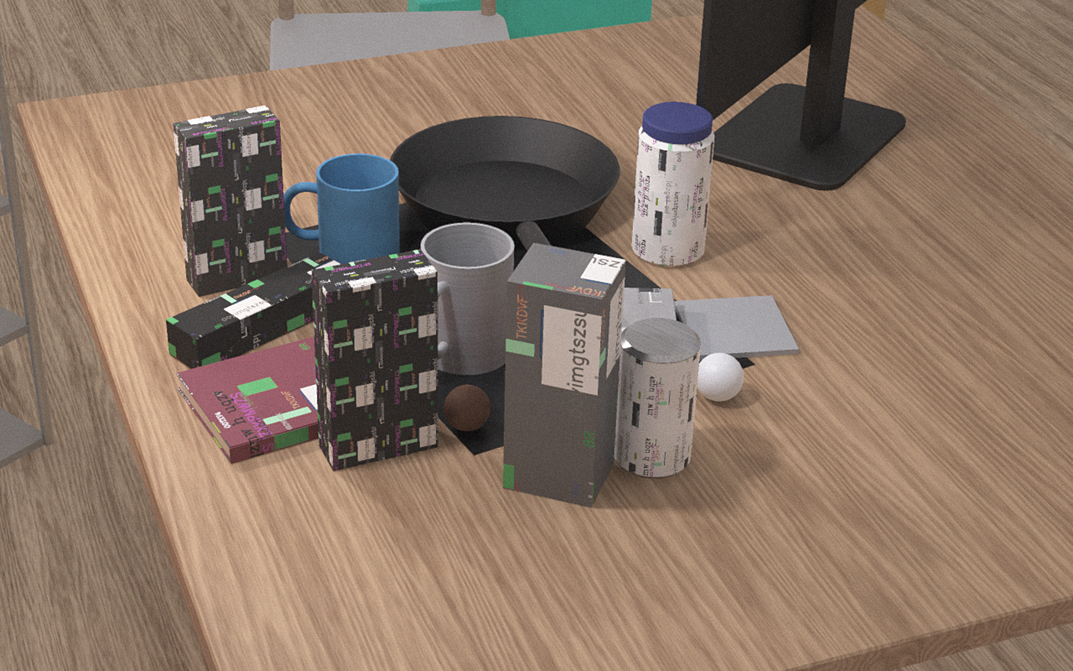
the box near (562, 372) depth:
1.46 m
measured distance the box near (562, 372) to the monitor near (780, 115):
0.78 m
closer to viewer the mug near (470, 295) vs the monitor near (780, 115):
the mug
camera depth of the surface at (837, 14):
1.99 m
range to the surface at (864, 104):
2.17 m
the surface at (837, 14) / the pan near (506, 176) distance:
0.39 m
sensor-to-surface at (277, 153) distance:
1.75 m
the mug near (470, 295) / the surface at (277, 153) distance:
0.25 m
